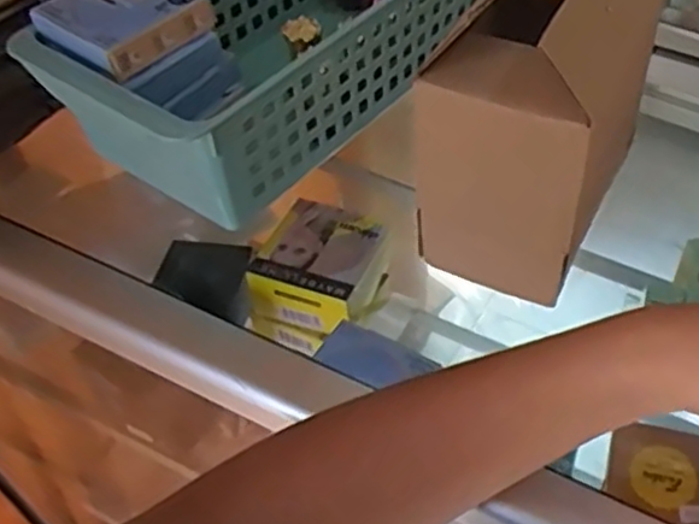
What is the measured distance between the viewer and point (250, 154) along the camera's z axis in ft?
1.404

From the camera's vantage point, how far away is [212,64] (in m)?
0.459

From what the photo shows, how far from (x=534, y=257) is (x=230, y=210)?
0.173 metres

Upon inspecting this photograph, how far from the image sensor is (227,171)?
419 mm

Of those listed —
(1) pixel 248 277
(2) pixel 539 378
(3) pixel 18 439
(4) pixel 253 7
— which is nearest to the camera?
(2) pixel 539 378

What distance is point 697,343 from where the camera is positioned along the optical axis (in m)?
0.260

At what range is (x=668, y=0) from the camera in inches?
80.82

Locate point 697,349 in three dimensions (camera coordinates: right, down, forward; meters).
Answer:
(0.121, 0.031, 0.259)

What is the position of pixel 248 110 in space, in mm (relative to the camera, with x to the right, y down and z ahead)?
(-48, -76, 404)

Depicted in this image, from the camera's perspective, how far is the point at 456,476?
30.2cm

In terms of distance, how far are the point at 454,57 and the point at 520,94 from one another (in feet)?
0.117

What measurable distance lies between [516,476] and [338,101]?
0.823 ft

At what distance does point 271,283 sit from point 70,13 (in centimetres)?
25.2

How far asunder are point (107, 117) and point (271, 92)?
0.257ft

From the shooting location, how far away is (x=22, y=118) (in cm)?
51.5

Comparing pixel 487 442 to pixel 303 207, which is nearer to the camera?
pixel 487 442

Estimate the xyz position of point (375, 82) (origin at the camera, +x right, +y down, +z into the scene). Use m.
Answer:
(0.017, -0.110, 0.484)

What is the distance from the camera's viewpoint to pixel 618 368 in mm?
268

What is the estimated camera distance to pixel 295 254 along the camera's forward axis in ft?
2.070

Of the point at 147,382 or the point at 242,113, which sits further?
the point at 147,382

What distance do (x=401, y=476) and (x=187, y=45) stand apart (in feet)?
0.864

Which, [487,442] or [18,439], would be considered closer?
[487,442]

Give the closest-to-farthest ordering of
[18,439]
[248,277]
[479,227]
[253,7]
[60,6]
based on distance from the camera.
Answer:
[479,227] → [60,6] → [253,7] → [248,277] → [18,439]
